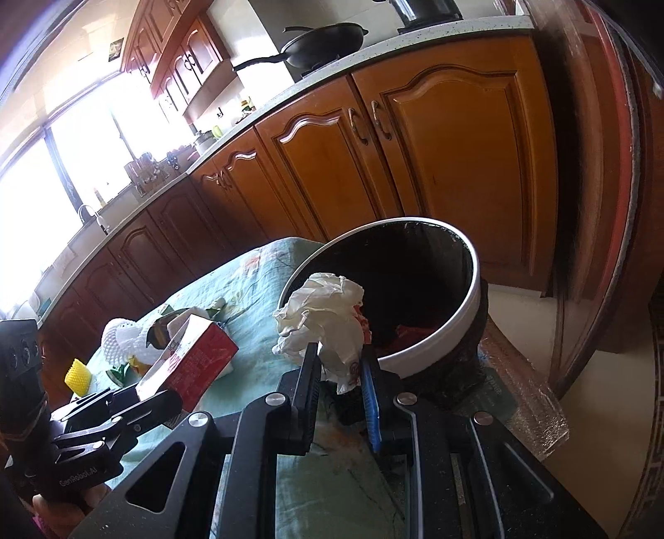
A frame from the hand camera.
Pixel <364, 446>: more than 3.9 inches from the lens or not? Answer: Yes
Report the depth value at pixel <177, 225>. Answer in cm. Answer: 135.4 centimetres
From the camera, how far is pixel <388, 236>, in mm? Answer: 304 millimetres
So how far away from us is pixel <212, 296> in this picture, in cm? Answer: 40.4 centimetres
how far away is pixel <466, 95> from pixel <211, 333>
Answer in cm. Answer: 59.2 centimetres
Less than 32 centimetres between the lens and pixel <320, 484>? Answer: Yes
